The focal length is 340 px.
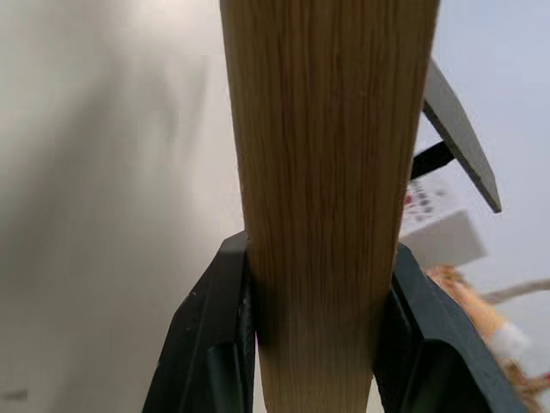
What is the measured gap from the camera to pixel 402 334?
0.060 m

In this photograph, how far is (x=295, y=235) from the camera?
6.1 centimetres

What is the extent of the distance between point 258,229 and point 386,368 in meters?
0.039

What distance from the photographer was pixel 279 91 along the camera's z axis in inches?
2.10

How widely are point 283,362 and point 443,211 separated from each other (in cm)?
43.7

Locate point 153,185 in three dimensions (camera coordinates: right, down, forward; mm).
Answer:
(-66, -12, 190)

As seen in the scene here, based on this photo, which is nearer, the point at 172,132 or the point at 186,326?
the point at 186,326

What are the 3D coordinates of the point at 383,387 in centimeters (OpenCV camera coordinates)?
(2.4, 3.8, 7.0)

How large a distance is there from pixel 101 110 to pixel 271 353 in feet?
0.546

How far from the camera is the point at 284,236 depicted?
6.1 cm

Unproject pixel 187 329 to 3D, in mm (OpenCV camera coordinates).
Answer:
(-15, 22, 60)

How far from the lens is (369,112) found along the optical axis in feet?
0.175

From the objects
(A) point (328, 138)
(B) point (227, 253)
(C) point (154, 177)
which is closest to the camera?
(A) point (328, 138)

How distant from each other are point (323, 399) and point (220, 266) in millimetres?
44

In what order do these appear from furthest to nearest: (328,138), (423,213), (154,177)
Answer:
1. (423,213)
2. (154,177)
3. (328,138)

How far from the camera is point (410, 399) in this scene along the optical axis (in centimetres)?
6.1

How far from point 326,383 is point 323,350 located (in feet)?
0.040

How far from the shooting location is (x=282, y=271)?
0.211ft

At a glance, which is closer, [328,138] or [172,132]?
[328,138]

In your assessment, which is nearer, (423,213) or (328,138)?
(328,138)

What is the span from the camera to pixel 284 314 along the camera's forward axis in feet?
0.228

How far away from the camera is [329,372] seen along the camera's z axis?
0.254 ft
